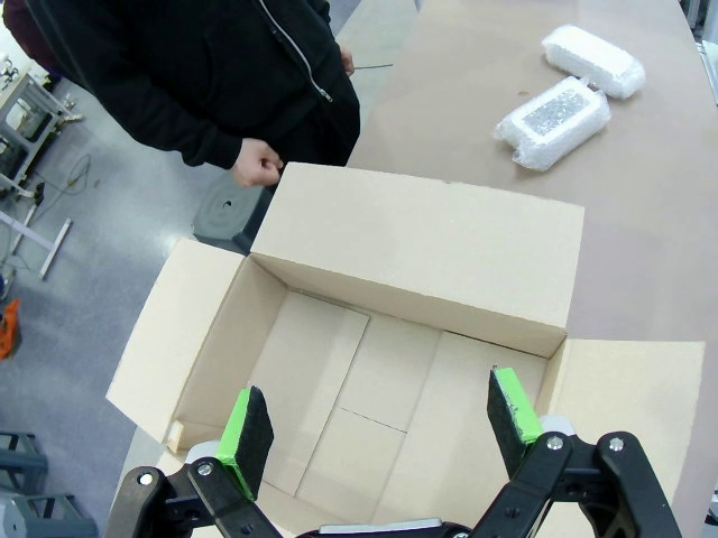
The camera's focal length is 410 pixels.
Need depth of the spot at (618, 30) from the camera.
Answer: 56 cm
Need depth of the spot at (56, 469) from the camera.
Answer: 165 cm
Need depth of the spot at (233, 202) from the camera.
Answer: 138 cm
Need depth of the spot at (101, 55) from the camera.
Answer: 46 cm
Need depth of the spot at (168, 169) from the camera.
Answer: 225 cm
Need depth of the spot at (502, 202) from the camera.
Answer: 37 cm
